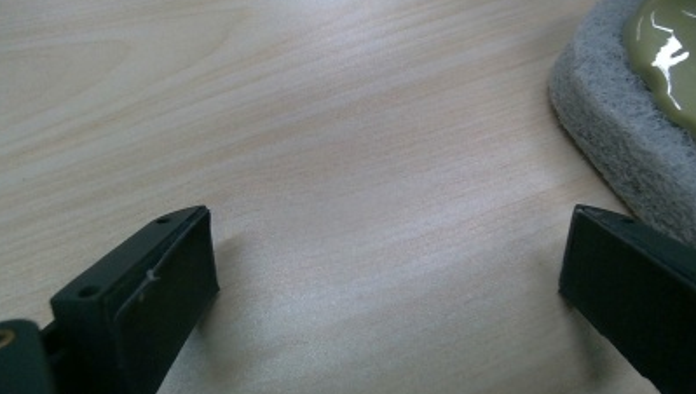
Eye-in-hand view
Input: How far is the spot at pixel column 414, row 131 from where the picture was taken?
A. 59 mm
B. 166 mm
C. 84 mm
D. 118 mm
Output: D
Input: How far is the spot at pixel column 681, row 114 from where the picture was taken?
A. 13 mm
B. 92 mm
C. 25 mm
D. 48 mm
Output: B
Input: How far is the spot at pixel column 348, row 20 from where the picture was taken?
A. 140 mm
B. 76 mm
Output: A
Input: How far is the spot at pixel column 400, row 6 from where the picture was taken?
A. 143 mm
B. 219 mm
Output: A
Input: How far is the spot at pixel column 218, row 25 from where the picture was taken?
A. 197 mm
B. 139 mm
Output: B
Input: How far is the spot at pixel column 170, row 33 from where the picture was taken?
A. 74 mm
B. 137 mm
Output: B
